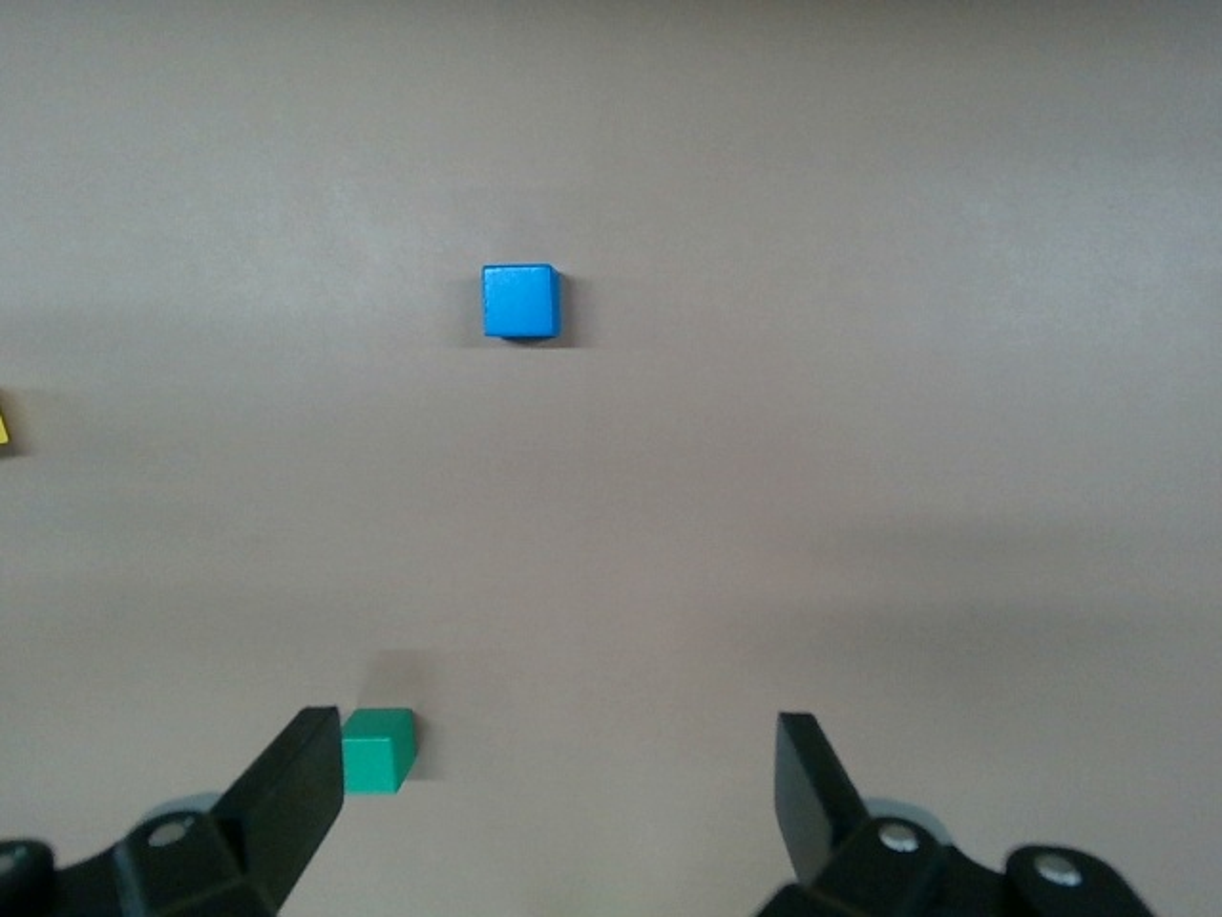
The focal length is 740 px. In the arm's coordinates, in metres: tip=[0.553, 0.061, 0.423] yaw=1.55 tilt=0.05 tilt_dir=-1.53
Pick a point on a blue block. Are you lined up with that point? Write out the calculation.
Blue block: pixel (520, 291)
Going straight down, the gripper lands at: (625, 472)
Offset right in the image ~ -0.071 m
Offset up in the image ~ 0.137 m
Image right, in the arm's axes = (cos(yaw), sin(yaw)) = (cos(1.55), sin(1.55)) = (0.021, 1.000)
Image up, in the arm's axes = (-sin(yaw), cos(yaw)) = (-1.000, 0.021)
Move = offset right * image right + offset up * image up = -0.071 * (0.021, 1.000) + 0.137 * (-1.000, 0.021) = (-0.138, -0.068) m
Target = tip + move = (0.553, 0.061) + (-0.138, -0.068) = (0.415, -0.007) m
Distance to move = sqrt((-0.138)**2 + (-0.068)**2) = 0.154 m
Lined up (within 0.02 m)? 0.154 >= 0.02, so no
